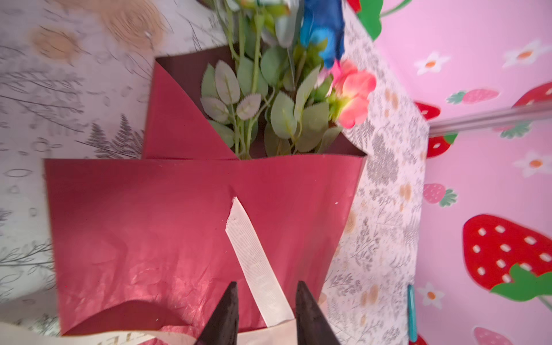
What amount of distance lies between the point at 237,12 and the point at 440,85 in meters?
0.56

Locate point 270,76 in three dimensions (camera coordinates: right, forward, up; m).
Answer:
(0.002, 0.199, 0.101)

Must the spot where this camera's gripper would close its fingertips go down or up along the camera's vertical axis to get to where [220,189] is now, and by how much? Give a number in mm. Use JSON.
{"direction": "up", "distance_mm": 44}

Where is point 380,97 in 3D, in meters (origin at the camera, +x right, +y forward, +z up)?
(0.238, 0.409, 0.166)

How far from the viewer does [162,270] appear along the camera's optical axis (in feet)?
0.50

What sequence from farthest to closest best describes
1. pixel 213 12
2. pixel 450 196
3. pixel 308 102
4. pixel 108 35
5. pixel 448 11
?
pixel 450 196, pixel 448 11, pixel 308 102, pixel 213 12, pixel 108 35

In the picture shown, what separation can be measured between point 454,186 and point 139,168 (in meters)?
0.79

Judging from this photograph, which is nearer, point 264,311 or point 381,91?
point 264,311

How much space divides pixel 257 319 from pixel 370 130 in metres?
0.37

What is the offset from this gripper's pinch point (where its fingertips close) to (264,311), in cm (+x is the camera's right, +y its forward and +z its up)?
(-0.3, 7.3, -5.5)

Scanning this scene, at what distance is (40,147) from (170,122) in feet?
0.27

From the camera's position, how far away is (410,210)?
0.52 meters

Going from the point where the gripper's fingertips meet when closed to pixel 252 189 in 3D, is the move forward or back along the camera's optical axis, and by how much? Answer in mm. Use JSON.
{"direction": "forward", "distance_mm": 80}

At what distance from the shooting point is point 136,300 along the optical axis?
5.59 inches

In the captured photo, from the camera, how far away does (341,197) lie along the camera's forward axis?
0.21m

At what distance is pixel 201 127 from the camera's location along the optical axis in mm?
161

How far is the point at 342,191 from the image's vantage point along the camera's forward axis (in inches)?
8.39

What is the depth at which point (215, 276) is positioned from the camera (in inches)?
6.82

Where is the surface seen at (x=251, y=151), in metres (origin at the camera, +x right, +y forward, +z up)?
(-0.019, 0.221, 0.031)

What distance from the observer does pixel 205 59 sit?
190 millimetres

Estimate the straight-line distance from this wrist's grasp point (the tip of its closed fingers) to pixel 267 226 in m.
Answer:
0.08

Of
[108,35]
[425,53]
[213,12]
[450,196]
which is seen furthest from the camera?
[450,196]

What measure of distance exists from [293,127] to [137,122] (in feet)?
0.47

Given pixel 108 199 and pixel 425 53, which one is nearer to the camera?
pixel 108 199

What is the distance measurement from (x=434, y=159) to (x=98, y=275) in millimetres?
843

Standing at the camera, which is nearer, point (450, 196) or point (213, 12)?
point (213, 12)

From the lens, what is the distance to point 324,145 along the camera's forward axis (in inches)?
10.01
